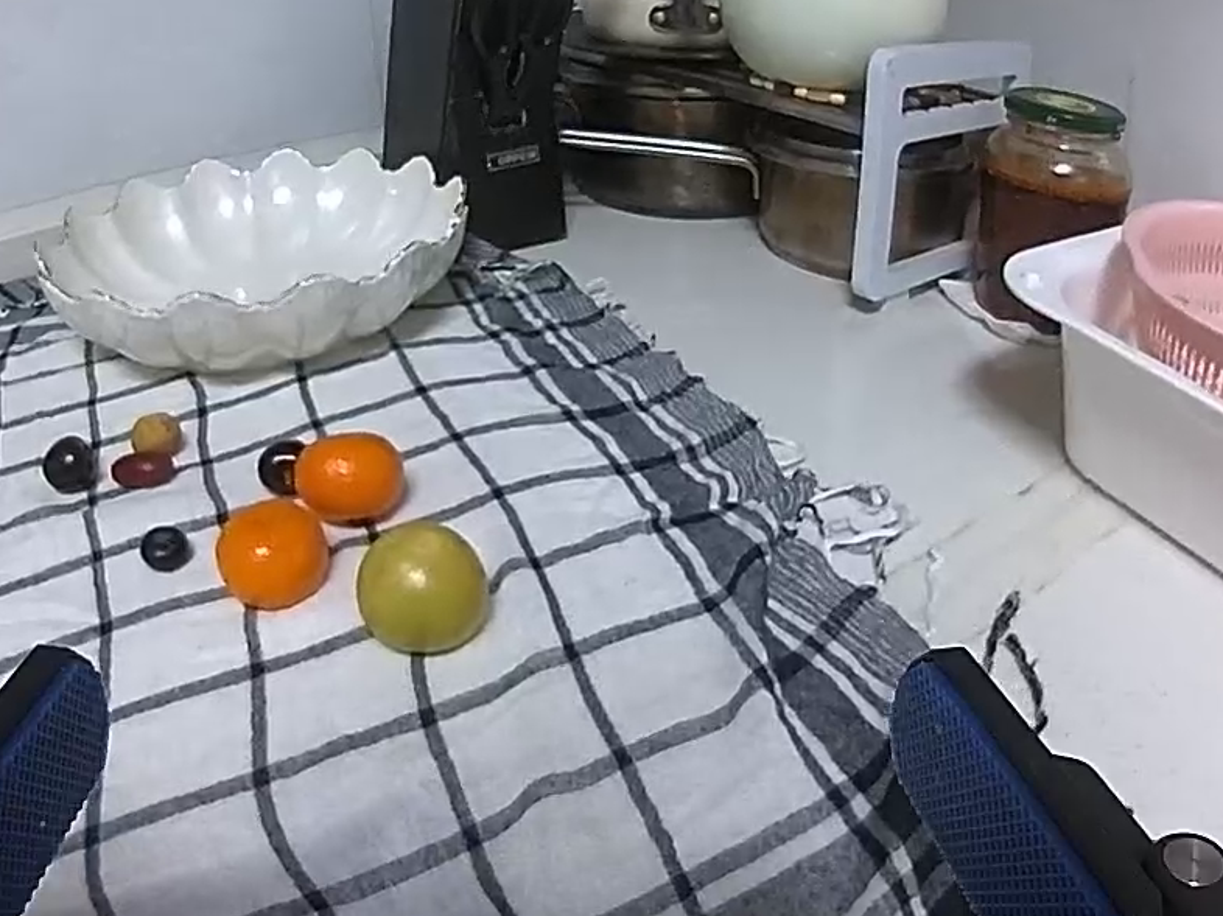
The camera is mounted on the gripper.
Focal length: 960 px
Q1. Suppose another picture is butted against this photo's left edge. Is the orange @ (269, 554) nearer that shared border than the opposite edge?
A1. yes

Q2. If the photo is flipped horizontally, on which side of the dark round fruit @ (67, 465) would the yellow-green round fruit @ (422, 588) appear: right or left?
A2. left

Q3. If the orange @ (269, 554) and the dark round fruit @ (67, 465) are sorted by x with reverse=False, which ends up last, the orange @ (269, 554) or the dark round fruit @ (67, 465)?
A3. the orange

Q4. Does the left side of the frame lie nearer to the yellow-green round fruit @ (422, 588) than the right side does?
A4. yes

